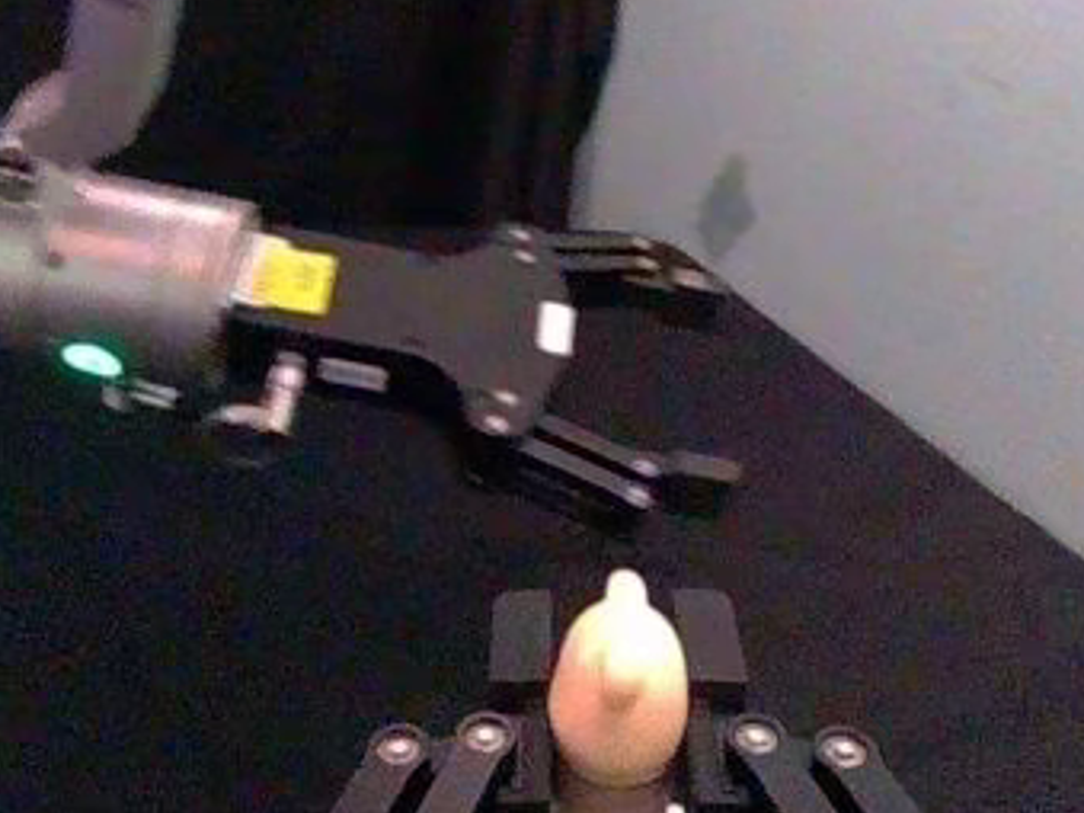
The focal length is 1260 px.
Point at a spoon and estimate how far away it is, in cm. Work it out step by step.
Position in the image: (615, 680)
Edge pixels: (551, 680), (689, 680)
Size in pixels = 689 - 551 = 138 px
Real size ≈ 1.5 cm
Distance from the camera = focal length × real size / size in pixels = 1260 × 1.5 / 138 = 13.7 cm
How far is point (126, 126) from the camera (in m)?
0.324
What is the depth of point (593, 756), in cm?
13.8
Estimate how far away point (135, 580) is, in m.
0.465
